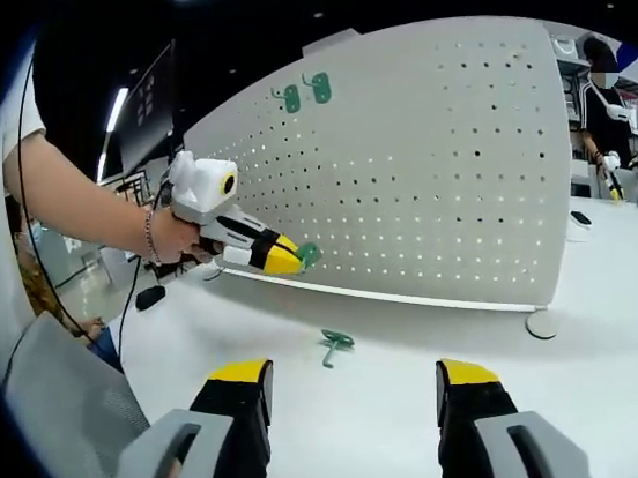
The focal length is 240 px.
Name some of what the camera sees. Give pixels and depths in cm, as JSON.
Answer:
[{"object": "green hook", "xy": [335, 341], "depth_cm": 28.2}]

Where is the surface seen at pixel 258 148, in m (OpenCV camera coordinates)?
(-0.105, -0.152, 0.385)

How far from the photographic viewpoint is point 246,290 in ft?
1.589

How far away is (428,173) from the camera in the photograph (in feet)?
0.832

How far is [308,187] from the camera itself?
35.9 centimetres

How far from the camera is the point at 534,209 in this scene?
0.628 feet

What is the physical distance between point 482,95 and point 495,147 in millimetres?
60

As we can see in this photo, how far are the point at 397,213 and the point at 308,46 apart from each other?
323.2 centimetres

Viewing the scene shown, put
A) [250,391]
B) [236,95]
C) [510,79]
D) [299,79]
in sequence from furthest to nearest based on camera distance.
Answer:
[236,95]
[299,79]
[510,79]
[250,391]

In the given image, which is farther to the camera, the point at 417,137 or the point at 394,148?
the point at 394,148

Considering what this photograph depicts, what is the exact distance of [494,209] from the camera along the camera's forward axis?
0.222 meters

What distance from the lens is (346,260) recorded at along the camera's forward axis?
36.8cm

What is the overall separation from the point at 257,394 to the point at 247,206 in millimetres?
412

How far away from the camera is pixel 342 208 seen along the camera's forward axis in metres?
0.337

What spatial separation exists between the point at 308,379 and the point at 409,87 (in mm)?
349

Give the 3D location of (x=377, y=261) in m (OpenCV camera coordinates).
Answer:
(0.082, 0.032, 0.337)

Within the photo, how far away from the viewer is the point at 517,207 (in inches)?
8.04

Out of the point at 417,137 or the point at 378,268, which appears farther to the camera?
the point at 378,268
